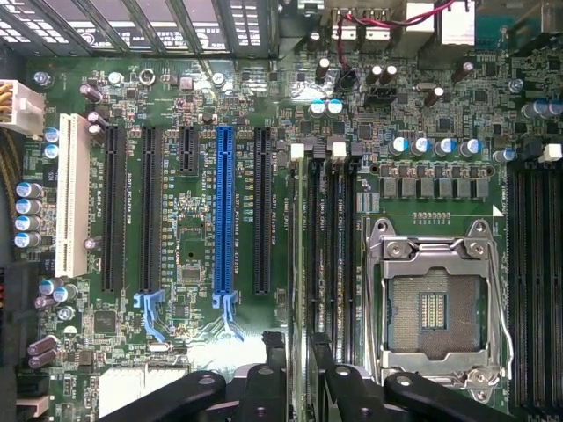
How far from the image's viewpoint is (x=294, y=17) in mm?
183

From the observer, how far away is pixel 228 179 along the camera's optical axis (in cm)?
18.8

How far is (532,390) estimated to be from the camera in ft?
0.628

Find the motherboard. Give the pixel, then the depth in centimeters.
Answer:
[199,229], 19.4 centimeters

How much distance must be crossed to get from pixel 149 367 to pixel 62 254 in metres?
0.076

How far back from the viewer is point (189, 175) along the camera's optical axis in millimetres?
194

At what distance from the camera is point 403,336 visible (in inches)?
7.51

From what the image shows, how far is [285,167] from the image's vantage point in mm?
196

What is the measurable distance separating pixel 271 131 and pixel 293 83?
31mm

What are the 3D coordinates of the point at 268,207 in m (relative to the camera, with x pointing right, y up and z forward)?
(-0.007, 0.004, 0.194)

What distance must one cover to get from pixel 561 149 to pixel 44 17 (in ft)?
0.876

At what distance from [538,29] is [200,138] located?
0.619ft

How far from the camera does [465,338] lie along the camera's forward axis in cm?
19.1

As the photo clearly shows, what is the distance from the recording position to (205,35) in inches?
6.97

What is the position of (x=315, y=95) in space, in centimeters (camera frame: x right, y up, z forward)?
(2.0, 6.9, 19.8)
